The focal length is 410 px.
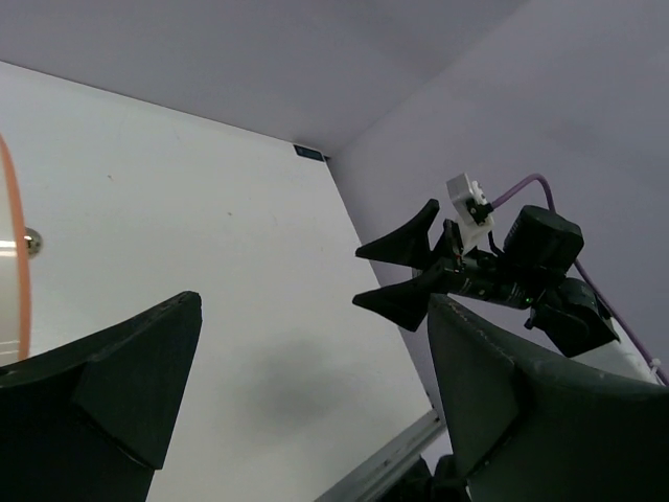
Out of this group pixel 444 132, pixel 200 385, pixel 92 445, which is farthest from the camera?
pixel 444 132

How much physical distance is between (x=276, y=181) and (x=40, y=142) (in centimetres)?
44.1

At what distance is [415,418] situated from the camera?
0.86m

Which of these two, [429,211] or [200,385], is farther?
[200,385]

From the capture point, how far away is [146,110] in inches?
27.65

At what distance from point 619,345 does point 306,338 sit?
1.513 ft

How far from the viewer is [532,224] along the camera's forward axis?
0.43 metres

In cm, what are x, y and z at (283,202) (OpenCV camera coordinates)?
(-9.1, -11.1, 87.0)

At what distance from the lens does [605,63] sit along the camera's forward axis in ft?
2.53

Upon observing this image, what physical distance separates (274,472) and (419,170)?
730 mm

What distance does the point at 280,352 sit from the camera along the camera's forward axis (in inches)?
26.53

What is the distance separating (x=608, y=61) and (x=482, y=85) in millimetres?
234

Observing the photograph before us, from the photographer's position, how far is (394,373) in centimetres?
87.9

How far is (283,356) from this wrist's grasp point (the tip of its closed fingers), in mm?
552

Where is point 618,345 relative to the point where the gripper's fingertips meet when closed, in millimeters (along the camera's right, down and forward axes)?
(322, 81, 290)

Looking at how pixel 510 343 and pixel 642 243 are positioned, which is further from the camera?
pixel 642 243

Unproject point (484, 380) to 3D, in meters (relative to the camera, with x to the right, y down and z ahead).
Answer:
(0.036, 0.029, 0.094)

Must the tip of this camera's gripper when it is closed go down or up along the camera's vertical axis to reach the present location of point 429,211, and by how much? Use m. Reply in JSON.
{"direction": "up", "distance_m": 0.069}

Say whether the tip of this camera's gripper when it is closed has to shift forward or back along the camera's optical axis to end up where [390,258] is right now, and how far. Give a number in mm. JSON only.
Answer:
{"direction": "forward", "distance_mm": 393}

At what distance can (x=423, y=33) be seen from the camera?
0.82 meters

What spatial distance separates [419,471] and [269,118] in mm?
775

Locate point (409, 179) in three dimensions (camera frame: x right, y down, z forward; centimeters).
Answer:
(20.5, -18.7, 101.7)

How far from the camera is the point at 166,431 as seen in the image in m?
0.12

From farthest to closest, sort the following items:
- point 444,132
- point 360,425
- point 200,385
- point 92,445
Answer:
1. point 444,132
2. point 360,425
3. point 200,385
4. point 92,445

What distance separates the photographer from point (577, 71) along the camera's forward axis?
2.620ft

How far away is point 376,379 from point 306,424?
0.22 meters
